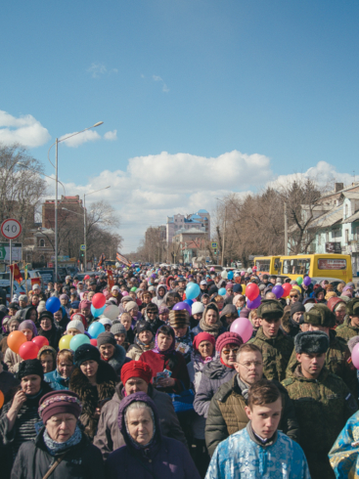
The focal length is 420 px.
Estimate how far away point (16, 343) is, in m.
5.801
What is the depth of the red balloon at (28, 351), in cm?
527.0
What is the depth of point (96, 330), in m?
6.820
